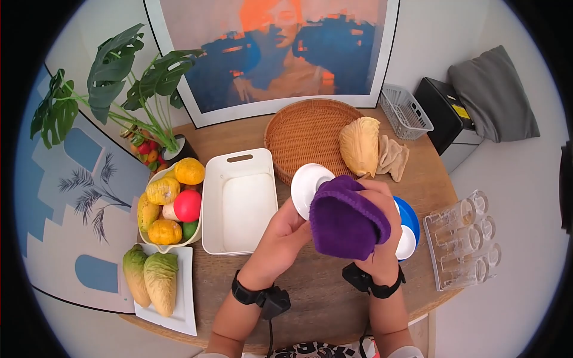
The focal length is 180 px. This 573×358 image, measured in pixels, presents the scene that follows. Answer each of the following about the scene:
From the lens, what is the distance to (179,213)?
35.6 cm

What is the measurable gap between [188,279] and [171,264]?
59 mm

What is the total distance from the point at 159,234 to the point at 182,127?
458 mm

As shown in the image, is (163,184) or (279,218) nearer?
(279,218)

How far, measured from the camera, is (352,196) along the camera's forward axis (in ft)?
0.54

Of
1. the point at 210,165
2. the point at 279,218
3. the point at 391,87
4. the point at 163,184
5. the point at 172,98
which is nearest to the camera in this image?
the point at 279,218

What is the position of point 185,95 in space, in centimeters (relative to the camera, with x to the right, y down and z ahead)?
(-35.8, -30.3, 47.4)

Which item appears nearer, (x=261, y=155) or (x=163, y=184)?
(x=163, y=184)

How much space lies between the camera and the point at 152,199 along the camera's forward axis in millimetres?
329

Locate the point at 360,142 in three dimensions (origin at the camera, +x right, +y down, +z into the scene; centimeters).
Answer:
(16.8, -11.4, 43.5)

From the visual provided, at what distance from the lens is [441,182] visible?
18.54 inches

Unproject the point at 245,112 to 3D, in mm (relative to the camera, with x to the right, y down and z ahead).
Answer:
(-167, -261, 588)

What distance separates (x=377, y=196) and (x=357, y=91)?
532 millimetres

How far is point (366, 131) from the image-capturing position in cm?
43.9

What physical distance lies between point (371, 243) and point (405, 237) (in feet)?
1.01

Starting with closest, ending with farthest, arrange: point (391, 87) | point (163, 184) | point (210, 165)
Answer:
point (163, 184) < point (210, 165) < point (391, 87)

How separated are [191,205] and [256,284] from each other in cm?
23.8

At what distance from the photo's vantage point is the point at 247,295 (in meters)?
0.23

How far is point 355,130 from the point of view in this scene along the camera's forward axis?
0.45m

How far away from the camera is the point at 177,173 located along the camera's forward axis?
36.8cm

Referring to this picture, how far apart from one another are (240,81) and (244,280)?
53.3cm

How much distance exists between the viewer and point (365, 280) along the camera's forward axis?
0.26 metres

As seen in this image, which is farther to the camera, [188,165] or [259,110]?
[259,110]
